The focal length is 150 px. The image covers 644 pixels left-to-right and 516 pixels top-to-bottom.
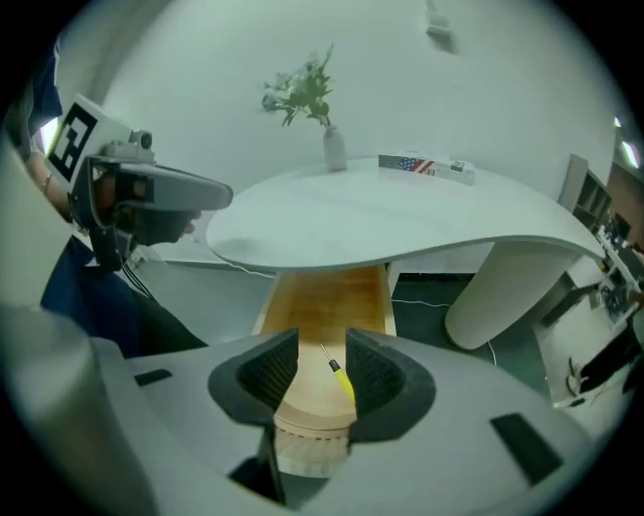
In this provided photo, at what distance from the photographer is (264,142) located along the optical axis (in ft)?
1.782

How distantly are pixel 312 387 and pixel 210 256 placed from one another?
4.667 feet

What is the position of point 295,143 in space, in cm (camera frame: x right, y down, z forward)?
(-10.8, -45.7, 53.4)

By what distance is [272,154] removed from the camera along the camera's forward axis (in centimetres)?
57.7

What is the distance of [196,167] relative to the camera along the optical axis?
645mm

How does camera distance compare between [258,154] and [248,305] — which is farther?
[248,305]

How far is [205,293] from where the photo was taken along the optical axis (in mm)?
1172

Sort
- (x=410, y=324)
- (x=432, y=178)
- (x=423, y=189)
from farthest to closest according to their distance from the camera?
(x=410, y=324)
(x=432, y=178)
(x=423, y=189)

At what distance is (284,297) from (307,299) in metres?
0.067

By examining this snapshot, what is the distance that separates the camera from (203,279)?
1.297 meters

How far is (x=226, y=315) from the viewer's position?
1.009m

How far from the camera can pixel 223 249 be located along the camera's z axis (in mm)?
187

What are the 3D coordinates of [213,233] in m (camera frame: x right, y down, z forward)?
(-0.191, -0.040, 0.234)

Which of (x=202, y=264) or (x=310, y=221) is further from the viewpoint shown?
(x=202, y=264)

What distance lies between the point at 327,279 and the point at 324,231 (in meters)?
0.225

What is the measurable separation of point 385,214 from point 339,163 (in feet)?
0.963

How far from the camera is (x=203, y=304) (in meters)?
1.092

